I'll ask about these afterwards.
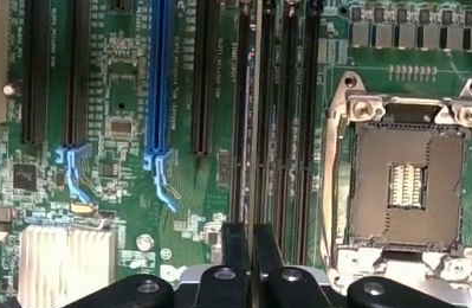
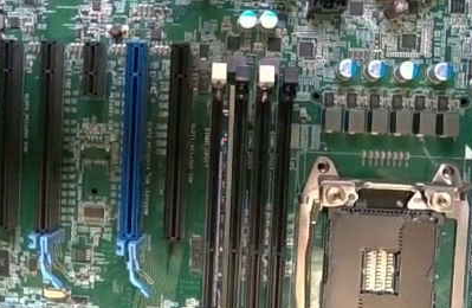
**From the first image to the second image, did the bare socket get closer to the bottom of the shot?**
yes

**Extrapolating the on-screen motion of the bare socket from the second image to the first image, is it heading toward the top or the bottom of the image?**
the top

